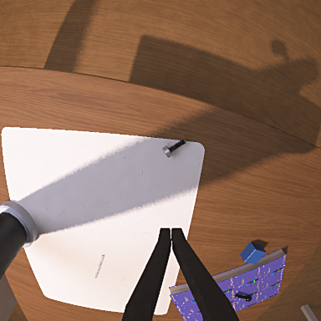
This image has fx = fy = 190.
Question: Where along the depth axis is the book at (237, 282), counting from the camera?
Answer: 12.2 in

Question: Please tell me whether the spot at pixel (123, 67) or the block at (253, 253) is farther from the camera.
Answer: the spot at pixel (123, 67)

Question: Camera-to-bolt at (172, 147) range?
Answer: 9.3 in

